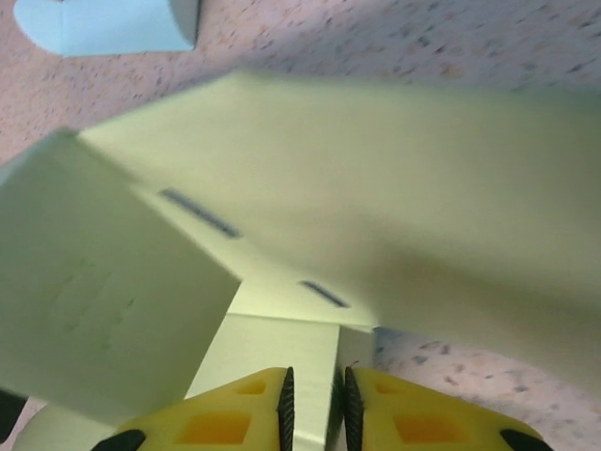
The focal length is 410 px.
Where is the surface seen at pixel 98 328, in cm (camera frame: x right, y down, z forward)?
(-3.6, 1.8, 7.2)

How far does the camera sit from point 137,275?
7.8 cm

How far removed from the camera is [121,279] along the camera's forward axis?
0.076 m

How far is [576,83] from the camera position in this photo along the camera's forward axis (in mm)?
118

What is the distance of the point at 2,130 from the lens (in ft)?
1.177

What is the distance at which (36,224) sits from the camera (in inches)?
2.51

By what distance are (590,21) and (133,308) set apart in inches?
5.73

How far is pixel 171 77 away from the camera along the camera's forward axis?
229mm

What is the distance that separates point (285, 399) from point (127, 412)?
3.0cm

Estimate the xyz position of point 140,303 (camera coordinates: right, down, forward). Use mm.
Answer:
(-31, 15, 79)

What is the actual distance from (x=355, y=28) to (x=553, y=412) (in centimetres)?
15.2

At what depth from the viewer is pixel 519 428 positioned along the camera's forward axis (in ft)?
0.203

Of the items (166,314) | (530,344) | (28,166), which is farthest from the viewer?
(530,344)

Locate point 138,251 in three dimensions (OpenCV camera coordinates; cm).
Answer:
(-3.1, 0.5, 7.9)

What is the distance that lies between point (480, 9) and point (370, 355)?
125 mm

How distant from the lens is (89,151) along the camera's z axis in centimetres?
7.0

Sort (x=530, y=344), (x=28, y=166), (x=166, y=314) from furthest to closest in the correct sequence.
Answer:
(x=530, y=344) → (x=166, y=314) → (x=28, y=166)

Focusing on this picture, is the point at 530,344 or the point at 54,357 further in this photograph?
the point at 530,344

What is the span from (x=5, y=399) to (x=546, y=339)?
191 mm

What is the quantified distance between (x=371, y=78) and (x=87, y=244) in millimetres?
124

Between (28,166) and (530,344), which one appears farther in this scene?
(530,344)

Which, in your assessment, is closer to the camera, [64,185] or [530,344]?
[64,185]

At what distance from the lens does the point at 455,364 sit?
0.430 feet
